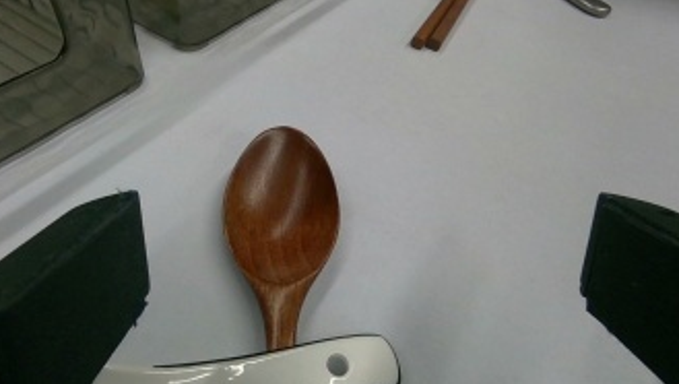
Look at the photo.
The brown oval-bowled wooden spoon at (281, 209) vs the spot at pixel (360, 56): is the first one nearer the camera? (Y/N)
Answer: Y.
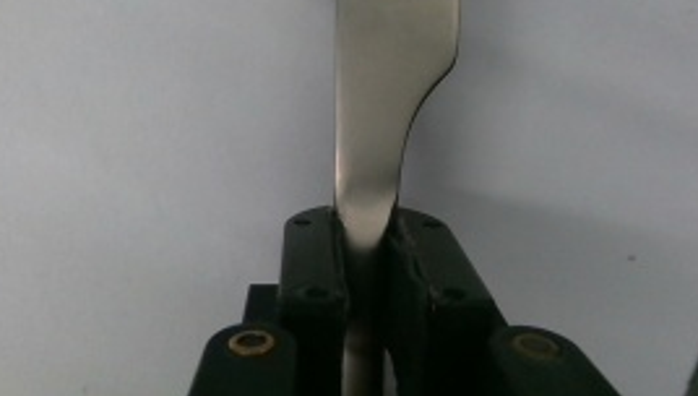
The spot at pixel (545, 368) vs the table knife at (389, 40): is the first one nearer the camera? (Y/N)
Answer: Y.
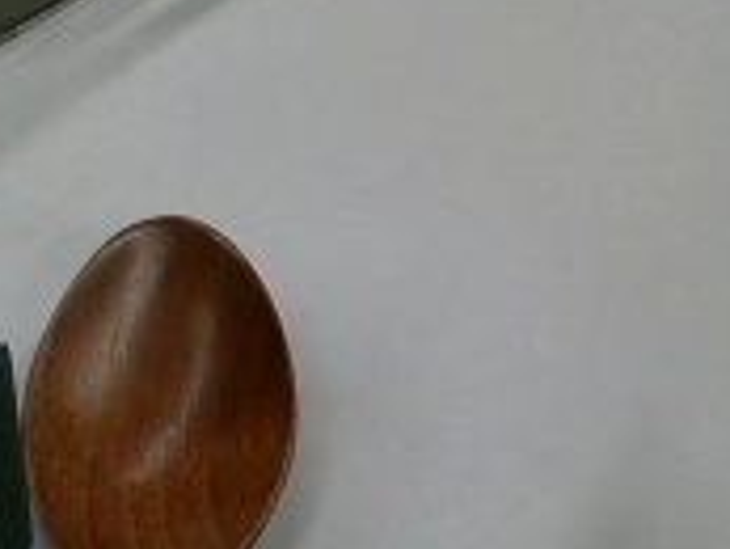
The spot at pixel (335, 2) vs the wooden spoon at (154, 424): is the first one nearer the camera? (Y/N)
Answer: N.
